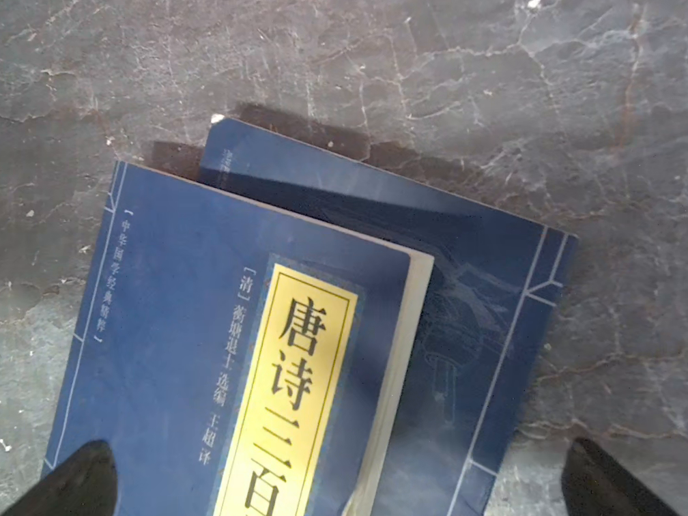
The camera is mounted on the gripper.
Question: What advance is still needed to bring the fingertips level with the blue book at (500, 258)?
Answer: roughly 2.1 in

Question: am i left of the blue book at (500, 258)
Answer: yep

